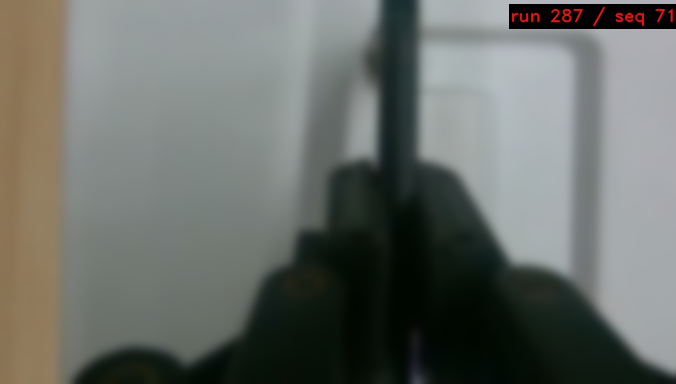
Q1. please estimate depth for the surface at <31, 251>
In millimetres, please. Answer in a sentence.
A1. The distance between the camera and the surface at <31, 251> comes out to 284 mm.

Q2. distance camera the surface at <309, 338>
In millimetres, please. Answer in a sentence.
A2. The range from the camera to the surface at <309, 338> is 63 mm.

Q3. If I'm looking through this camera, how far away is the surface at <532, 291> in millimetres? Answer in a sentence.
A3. From the lens, the surface at <532, 291> is about 71 mm away.

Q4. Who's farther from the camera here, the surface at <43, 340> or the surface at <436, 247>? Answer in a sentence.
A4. Comparing how far the surface at <43, 340> and the surface at <436, 247> are from the camera, the farther is the surface at <43, 340>.

